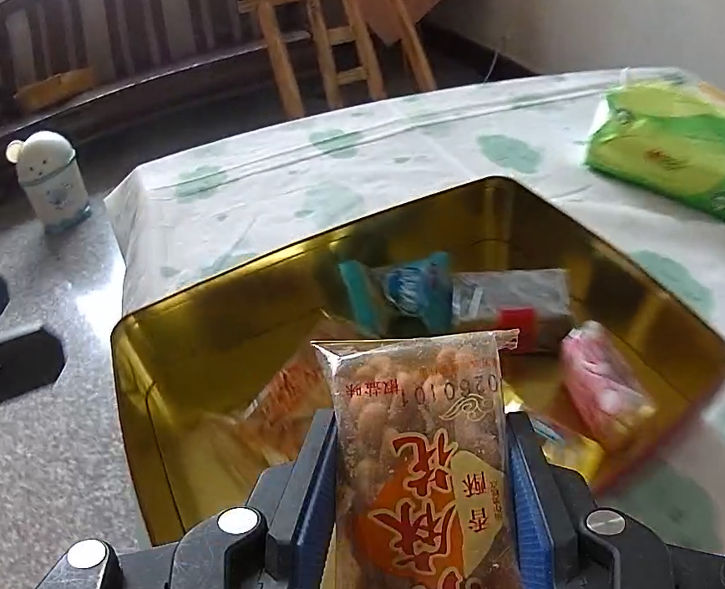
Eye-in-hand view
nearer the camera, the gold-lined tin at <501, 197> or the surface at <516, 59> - the gold-lined tin at <501, 197>
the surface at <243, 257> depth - 339 mm
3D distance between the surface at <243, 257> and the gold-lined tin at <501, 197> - 171 mm
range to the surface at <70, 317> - 1284 mm
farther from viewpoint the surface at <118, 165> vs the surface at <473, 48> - the surface at <473, 48>
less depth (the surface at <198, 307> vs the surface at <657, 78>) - the surface at <198, 307>
